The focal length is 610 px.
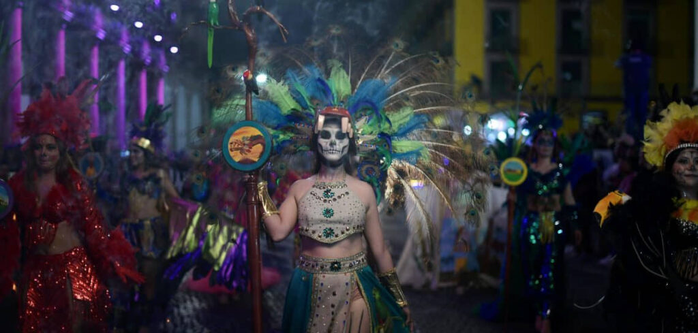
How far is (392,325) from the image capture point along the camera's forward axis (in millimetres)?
3639

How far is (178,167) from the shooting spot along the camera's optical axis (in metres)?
7.31

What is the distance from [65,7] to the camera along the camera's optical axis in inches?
254

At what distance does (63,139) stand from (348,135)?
6.73ft

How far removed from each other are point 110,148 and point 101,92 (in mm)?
858

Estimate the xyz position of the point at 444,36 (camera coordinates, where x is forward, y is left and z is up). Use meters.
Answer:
(11.01, -1.74, 2.36)

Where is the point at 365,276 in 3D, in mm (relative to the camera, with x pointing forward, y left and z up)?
(3602, -95, -655)

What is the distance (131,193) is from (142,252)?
0.66 m

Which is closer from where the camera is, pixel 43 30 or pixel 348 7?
pixel 43 30

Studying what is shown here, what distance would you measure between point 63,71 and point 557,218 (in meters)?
5.36

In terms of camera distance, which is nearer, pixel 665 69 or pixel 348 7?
pixel 348 7

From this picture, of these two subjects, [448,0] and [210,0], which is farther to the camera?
[448,0]

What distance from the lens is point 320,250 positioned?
11.7ft

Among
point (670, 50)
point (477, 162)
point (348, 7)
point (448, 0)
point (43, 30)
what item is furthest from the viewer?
point (670, 50)

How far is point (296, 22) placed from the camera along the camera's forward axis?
7.28 meters

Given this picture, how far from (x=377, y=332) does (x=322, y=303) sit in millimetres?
389

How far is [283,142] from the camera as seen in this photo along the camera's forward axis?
4.01 meters

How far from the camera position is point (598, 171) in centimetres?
1015

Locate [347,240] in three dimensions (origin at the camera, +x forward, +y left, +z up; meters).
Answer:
(3.60, 0.01, -0.44)

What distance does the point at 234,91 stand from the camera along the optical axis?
407 cm

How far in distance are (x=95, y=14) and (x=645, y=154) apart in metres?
5.72

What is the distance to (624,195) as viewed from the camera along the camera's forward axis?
3.98m

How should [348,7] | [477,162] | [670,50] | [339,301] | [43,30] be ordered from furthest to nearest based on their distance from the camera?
[670,50] > [348,7] > [43,30] > [477,162] > [339,301]
